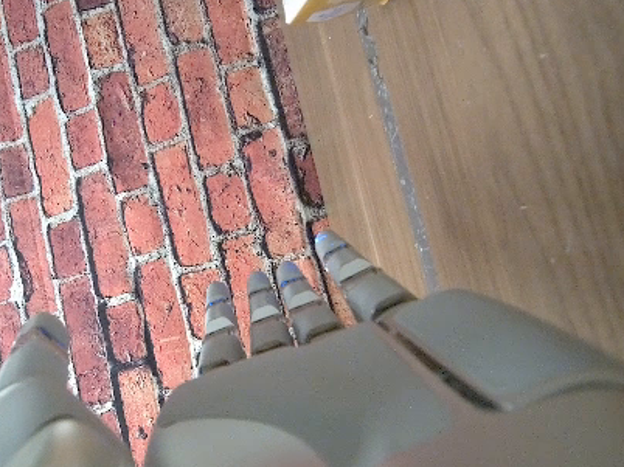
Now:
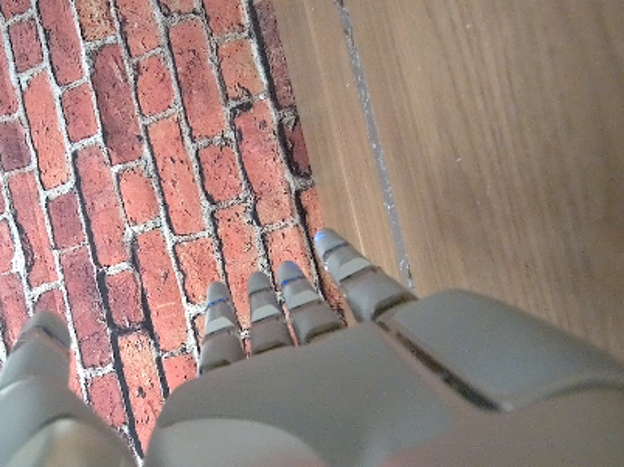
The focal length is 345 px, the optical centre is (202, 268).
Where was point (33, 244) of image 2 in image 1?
[32, 273]
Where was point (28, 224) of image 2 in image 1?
[28, 252]
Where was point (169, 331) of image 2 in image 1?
[173, 367]
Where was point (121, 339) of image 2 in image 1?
[122, 374]
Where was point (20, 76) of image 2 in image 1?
[26, 103]
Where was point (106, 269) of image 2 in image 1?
[108, 300]
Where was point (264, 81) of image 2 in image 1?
[274, 110]
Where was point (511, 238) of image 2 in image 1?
[604, 306]
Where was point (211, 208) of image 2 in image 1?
[219, 238]
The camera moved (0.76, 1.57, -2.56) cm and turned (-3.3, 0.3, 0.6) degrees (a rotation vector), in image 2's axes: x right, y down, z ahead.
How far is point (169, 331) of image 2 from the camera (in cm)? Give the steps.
In image 1: (173, 367)
Lens distortion: small, but non-square pixels can throw off triangulation
Estimated depth ≈ 55.4 cm
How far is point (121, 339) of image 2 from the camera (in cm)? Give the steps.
In image 1: (122, 374)
Lens distortion: small, but non-square pixels can throw off triangulation
Estimated depth ≈ 56.8 cm
